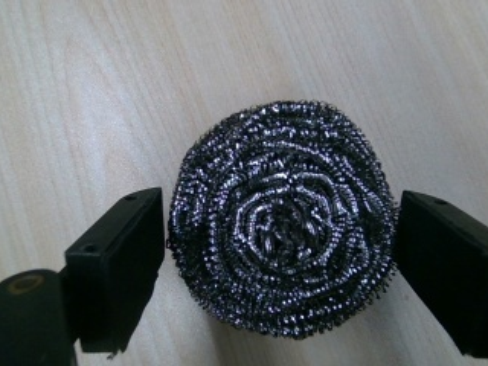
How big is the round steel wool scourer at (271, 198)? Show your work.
True span ≈ 5.6 cm
Opposite edges: (237, 112), (323, 329)
Span in pixels = √((323 − 237)² + (329 − 112)²) = 233 px
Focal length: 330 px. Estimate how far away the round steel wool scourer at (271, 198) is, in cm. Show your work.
Distance from the camera = focal length × true span / span in pixels = 330 × 5.6 / 233 = 7.9 cm
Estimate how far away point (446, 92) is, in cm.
11.3
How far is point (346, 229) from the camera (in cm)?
7.5
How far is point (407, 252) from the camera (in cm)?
8.4
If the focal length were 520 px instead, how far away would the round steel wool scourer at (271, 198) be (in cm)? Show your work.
Distance from the camera = focal length × true span / span in pixels = 520 × 5.6 / 233 = 12.5 cm
